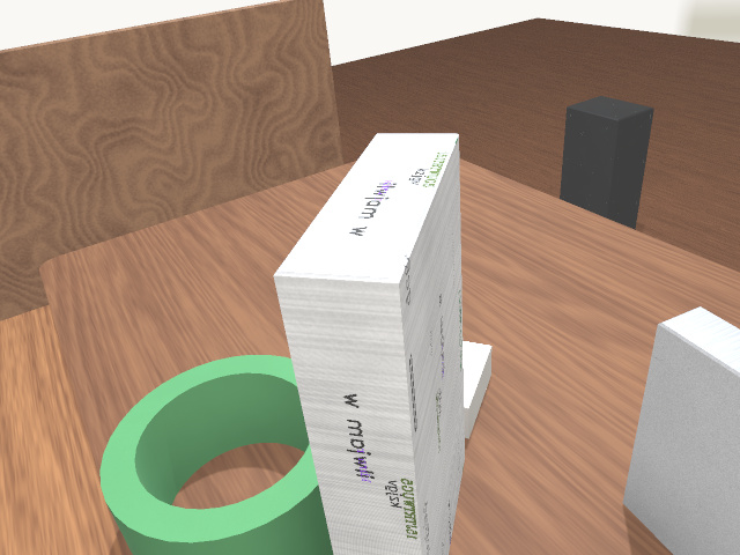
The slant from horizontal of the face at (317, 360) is 90 degrees.
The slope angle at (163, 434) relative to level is 90 degrees.
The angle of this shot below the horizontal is 32 degrees.
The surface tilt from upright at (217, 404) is 0 degrees.
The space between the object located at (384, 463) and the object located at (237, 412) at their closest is 14 millimeters.
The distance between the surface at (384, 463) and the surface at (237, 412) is 155 millimeters.
